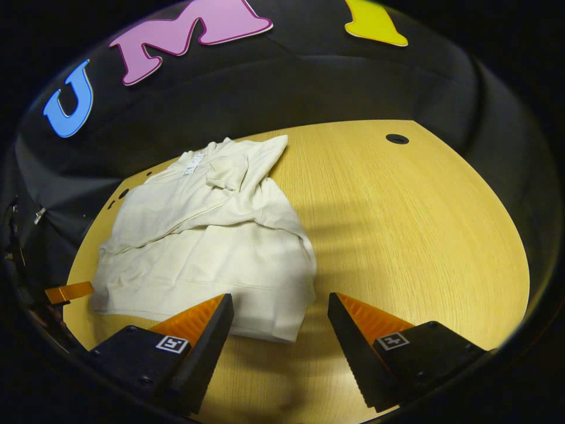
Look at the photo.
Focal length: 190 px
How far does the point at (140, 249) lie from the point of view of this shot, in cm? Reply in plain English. From where the picture was taken, the point at (140, 249) is about 26.7 centimetres away.
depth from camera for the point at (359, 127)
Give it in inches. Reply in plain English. The camera is separated from the point at (359, 127) by 16.7 inches.
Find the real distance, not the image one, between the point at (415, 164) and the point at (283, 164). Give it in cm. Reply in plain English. The vector from the point at (415, 164) to the point at (283, 164) has a length of 26.4 centimetres.
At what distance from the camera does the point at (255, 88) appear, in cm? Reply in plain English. The range from the camera to the point at (255, 88) is 35.4 centimetres.
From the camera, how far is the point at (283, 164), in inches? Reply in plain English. The distance from the camera to the point at (283, 164) is 14.4 inches.
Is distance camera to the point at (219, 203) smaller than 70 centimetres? yes
